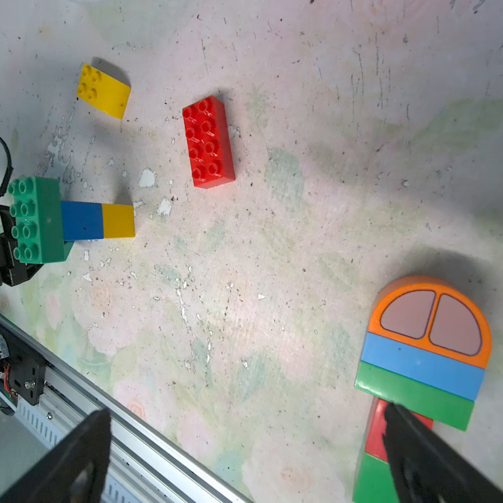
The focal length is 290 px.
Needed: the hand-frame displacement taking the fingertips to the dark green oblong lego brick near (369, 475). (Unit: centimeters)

Right 8.6 cm, down 12.3 cm, forward 5.1 cm

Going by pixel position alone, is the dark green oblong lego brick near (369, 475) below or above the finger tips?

Below

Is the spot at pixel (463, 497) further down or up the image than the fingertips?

Down

